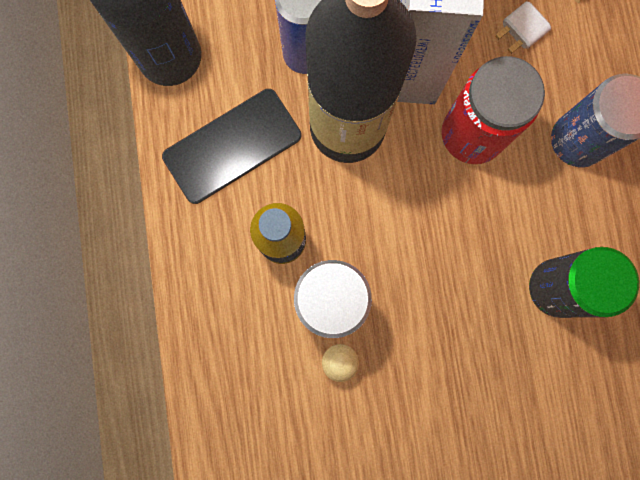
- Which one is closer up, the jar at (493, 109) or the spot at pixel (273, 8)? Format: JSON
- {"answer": "jar at (493, 109)"}
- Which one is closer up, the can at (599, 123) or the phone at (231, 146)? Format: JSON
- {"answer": "can"}
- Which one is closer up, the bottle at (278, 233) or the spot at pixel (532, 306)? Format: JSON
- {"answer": "bottle at (278, 233)"}
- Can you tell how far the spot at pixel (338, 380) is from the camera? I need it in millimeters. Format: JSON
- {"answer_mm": 670}
